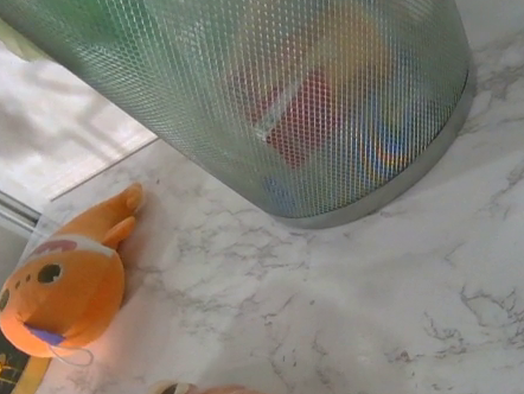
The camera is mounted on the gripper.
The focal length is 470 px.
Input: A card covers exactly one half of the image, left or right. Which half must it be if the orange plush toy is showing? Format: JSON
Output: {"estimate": "right"}
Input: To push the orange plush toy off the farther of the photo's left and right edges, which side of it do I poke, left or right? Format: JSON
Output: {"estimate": "left"}
